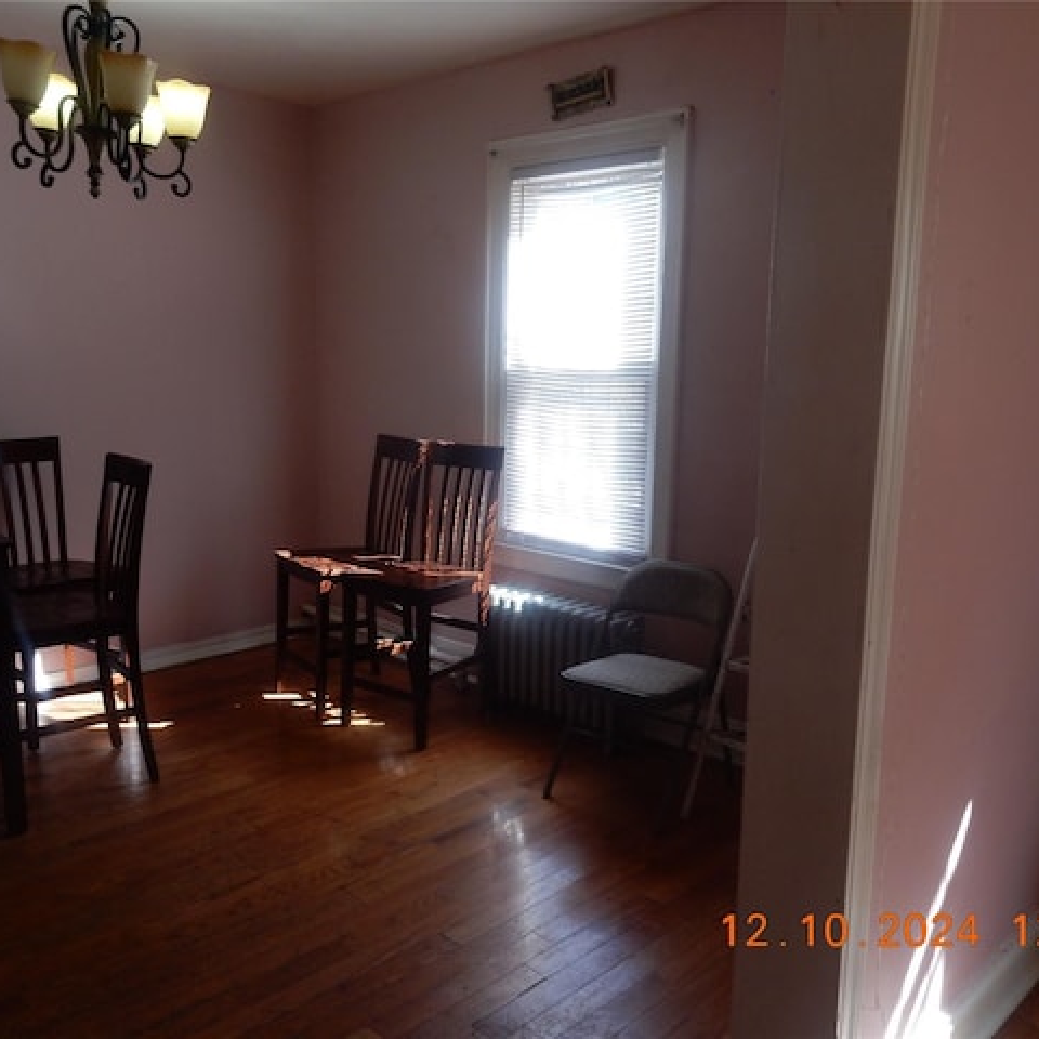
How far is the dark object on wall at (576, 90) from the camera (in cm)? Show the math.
Opposite edges: (548, 102), (614, 83)
True size ≈ 24.3 cm
Size in pixels = √((614 - 548)² + (102 - 83)²) = 69 px
Focal length ≈ 990 px
Distance from the camera = focal length × true size / size in pixels = 990 × 24.3 / 69 = 348.7 cm
